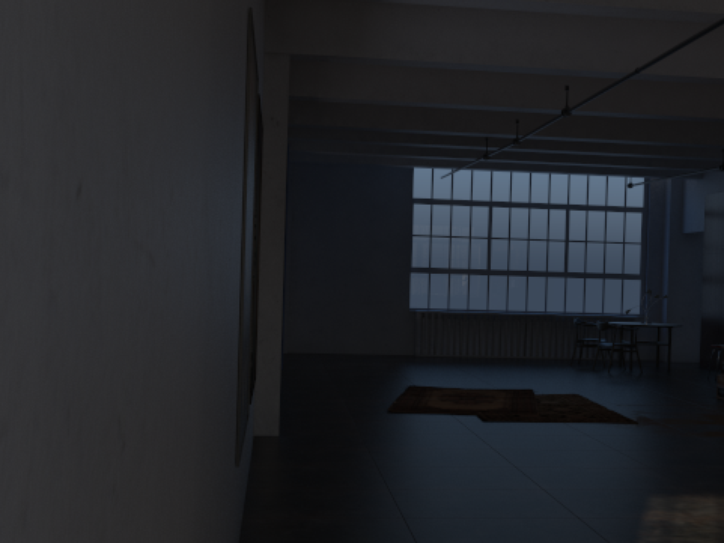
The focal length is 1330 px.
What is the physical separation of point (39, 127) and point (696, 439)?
480 inches

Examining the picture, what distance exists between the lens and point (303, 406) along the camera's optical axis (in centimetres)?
1500

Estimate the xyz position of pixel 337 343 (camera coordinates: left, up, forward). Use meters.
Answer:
(0.44, -1.37, 25.33)

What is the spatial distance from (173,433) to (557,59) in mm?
10520

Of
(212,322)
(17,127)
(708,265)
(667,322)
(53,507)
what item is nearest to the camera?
(17,127)

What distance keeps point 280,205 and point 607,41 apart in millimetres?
3402

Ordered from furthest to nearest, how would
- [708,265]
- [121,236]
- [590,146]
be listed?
[708,265]
[590,146]
[121,236]

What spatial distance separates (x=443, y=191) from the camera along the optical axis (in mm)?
25579

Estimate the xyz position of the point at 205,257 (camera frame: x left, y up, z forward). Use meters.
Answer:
(0.36, 0.03, 3.14)

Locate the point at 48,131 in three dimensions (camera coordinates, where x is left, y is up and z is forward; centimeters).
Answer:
(22, 10, 99)

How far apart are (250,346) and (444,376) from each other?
11787 mm

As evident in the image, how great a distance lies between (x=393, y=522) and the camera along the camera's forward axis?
8020mm

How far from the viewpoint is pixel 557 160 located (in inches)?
866

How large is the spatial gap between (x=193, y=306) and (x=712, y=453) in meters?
9.57

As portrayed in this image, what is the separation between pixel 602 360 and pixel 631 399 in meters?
6.48

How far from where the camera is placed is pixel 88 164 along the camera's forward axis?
1.19 m

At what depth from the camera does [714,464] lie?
10.8m

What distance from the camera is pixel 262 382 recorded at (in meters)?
12.3

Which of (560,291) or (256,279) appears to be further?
(560,291)

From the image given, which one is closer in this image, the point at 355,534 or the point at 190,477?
the point at 190,477

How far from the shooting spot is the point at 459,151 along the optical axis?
862 inches

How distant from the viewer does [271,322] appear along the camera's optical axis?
1228cm

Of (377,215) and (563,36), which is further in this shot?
(377,215)
